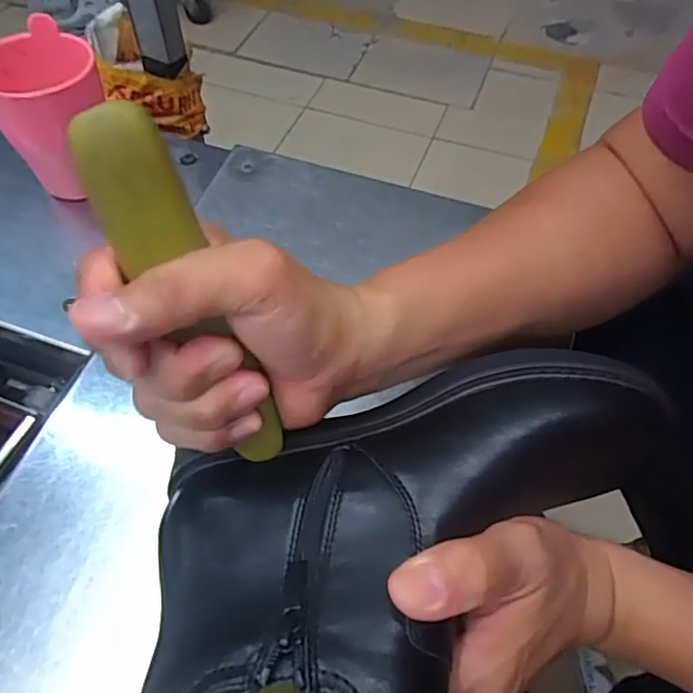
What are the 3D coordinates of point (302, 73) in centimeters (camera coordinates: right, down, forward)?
(-13.9, -85.2, 192.9)

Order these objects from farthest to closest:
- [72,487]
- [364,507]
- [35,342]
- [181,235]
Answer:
[35,342] → [72,487] → [364,507] → [181,235]

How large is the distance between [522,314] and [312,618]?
18.7 cm

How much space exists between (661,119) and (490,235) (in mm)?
101

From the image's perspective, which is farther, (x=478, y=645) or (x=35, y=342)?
(x=35, y=342)

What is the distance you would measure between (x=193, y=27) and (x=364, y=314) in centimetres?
210.0

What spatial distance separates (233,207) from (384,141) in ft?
4.589

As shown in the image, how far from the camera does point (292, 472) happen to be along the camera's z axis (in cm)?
27.4

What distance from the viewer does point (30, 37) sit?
1.465 ft

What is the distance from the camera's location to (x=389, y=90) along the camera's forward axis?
1.885 metres

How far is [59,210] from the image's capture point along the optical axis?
483 mm

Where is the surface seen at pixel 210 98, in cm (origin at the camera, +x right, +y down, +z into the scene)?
(-40.0, -72.9, 180.8)

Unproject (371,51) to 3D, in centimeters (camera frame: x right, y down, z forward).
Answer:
(7.9, -93.4, 196.3)

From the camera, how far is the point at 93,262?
0.229m

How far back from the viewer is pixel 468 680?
0.746ft

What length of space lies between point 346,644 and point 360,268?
0.935 feet

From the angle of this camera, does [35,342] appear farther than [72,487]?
Yes

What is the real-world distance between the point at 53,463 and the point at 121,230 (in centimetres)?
20.2

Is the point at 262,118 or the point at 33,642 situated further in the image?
the point at 262,118

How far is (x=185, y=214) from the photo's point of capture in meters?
0.224

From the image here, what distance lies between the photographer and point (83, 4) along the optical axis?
6.484 feet

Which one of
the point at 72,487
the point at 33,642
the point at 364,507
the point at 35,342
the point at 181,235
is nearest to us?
the point at 181,235

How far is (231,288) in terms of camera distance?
0.218 m
